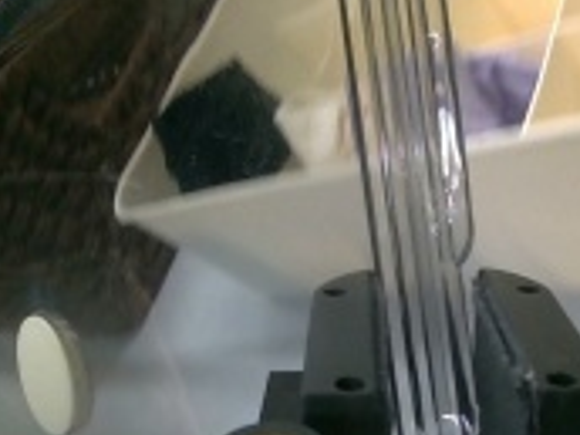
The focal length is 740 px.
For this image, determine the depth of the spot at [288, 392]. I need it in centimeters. 8.2
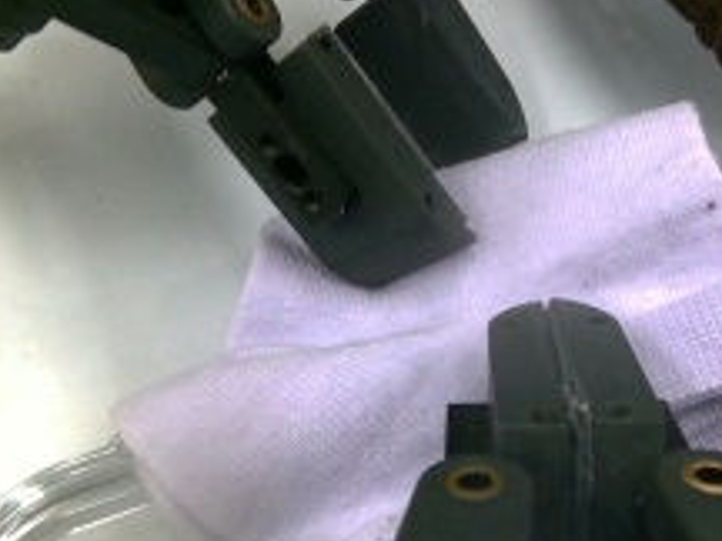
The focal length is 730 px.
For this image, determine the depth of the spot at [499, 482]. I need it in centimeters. 5.9
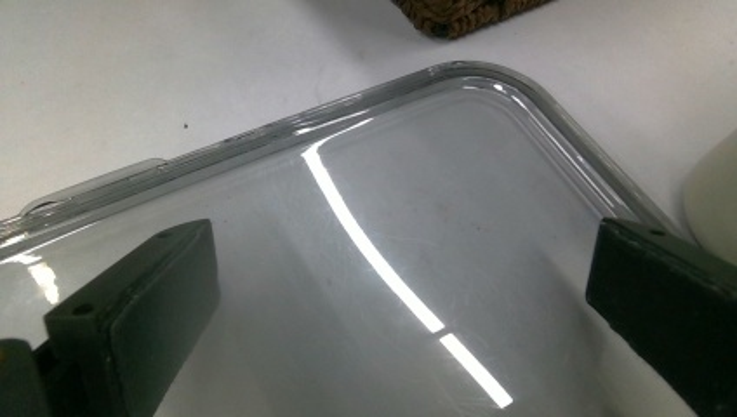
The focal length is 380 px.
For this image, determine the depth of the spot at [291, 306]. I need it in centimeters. 10.1
